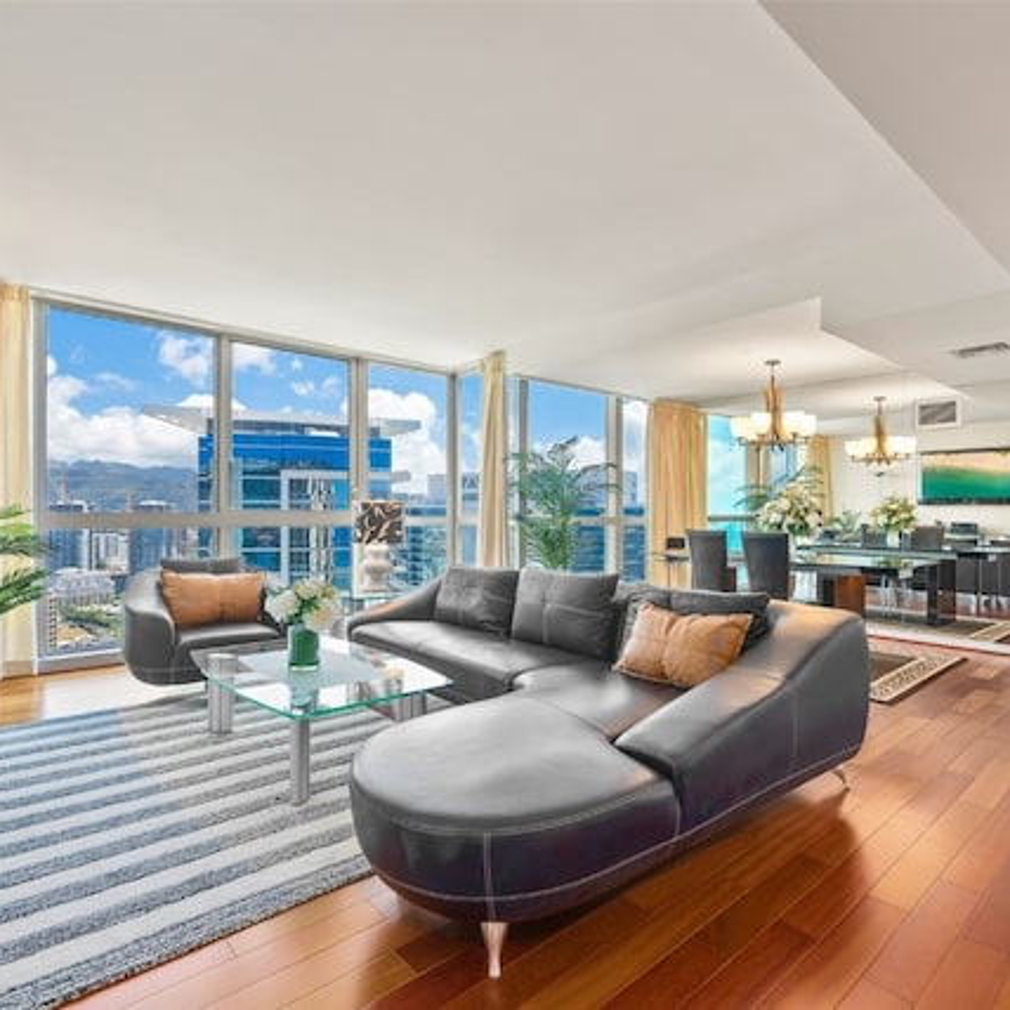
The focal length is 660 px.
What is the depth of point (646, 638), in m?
2.830
